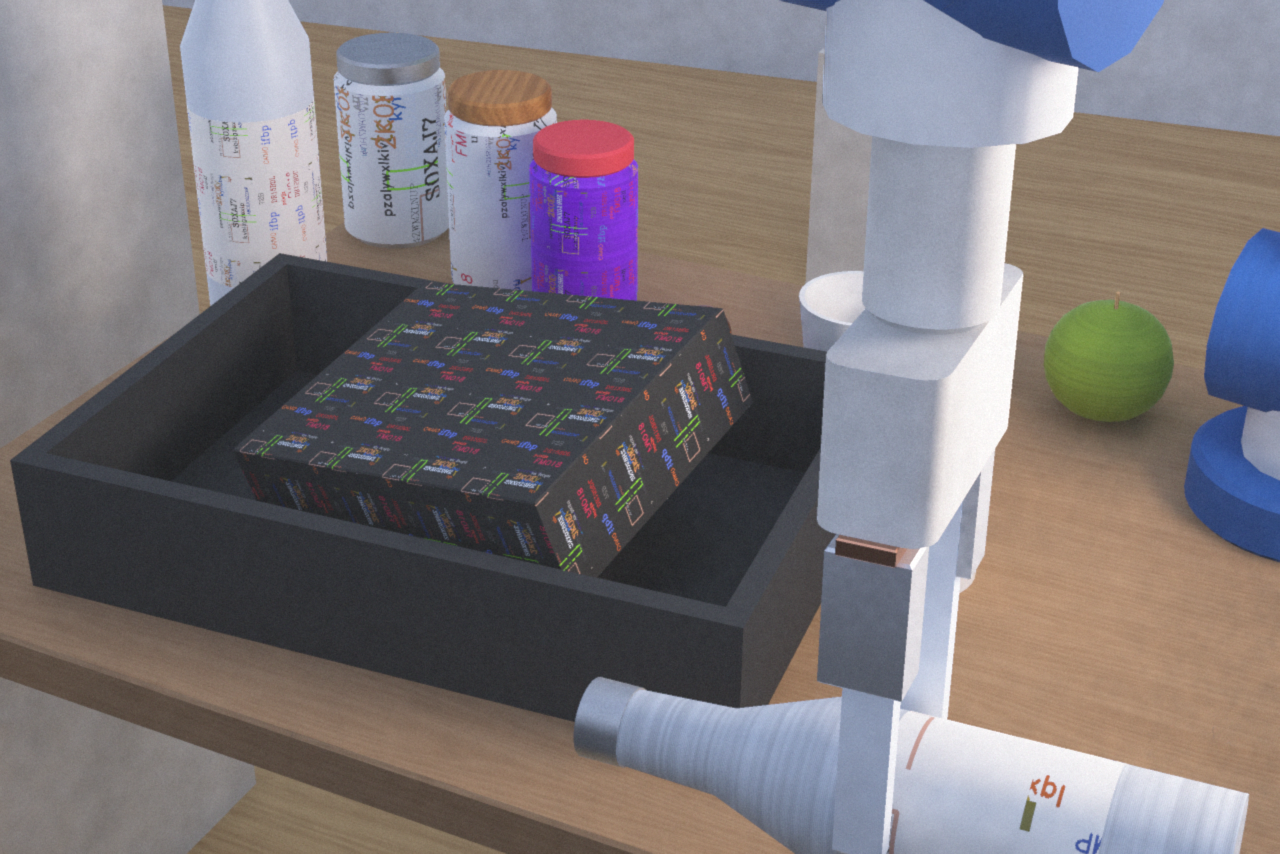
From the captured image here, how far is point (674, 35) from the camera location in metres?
3.549

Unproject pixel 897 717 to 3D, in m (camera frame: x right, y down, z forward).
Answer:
(0.083, 0.093, 0.615)

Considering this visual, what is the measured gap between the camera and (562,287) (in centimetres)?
119.5

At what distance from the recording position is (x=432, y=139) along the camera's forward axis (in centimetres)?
130.9

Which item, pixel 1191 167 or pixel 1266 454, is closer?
pixel 1266 454

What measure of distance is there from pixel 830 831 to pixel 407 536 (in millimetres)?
307

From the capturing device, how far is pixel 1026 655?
938 millimetres

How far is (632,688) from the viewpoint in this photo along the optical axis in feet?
2.303

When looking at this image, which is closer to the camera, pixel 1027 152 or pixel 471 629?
pixel 471 629

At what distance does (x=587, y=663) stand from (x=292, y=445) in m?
0.206

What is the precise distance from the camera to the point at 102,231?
1.438 m

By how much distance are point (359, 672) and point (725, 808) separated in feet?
0.646

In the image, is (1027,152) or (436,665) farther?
(1027,152)

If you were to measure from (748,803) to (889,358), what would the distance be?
0.626 ft

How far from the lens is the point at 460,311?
1.038 m

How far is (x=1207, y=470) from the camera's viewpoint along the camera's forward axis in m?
1.027

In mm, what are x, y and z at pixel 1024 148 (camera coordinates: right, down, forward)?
(648, -469, 3231)
